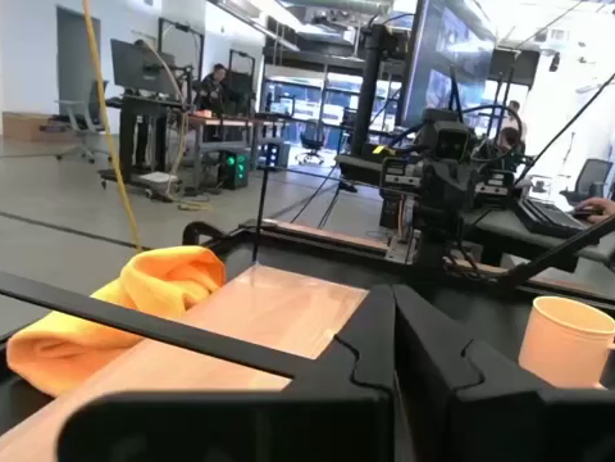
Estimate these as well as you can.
pre-approach end effector alignment for the orange-yellow handled mug located at (569,339):
right 7.7 inches, down 6.8 inches
forward distance from the jaw tips along the approach axis to the orange-yellow handled mug located at (569,339):
9.5 inches
